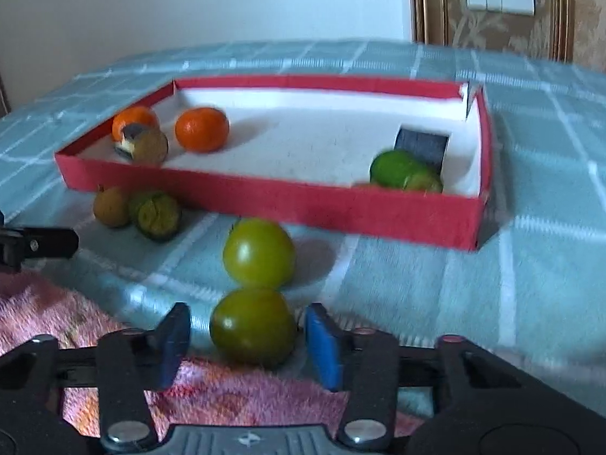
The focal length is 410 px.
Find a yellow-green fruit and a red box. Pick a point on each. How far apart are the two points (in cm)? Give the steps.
Yellow-green fruit: at (253, 327), depth: about 14.7 cm
Red box: at (304, 137), depth: about 33.0 cm
Gap in the image plane: about 11.6 cm
Depth gap = 33.0 - 14.7 = 18.3 cm
Distance = sqrt(gap in the image plane^2 + depth gap^2) = sqrt(11.6^2 + 18.3^2) = 21.7 cm
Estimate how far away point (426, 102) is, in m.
0.327
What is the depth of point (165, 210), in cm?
23.9
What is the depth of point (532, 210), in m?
0.212
